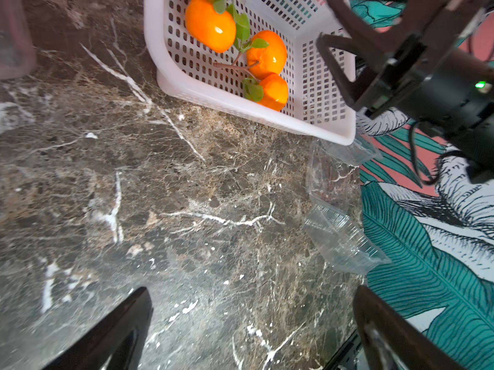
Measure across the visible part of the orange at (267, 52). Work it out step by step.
Physical size ≈ 6.0 cm
Edges: (246, 59), (285, 47)
Apparent size = √((285 − 246)² + (59 − 47)²) = 41 px
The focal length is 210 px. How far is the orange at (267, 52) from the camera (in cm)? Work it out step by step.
Distance = focal length × physical size ÷ apparent size = 210 × 6.0 ÷ 41 = 30.7 cm
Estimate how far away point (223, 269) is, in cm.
30.5
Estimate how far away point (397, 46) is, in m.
0.150
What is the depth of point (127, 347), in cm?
8.1
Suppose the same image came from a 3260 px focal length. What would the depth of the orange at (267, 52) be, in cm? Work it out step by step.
Distance = focal length × physical size ÷ apparent size = 3260 × 6.0 ÷ 41 = 477.1 cm
